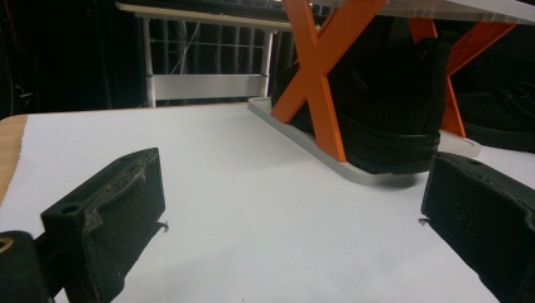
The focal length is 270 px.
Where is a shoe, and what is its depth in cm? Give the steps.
Pixel: (389, 97)
Endpoints: (335, 106), (444, 106)
Size in pixels = 444 - 335 = 109 px
Physical size ≈ 10.0 cm
Distance from the camera = focal length * physical size / size in pixels = 270 * 10.0 / 109 = 24.8 cm
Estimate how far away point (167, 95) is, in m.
1.681
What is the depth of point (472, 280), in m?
0.170
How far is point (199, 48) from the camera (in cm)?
202.2
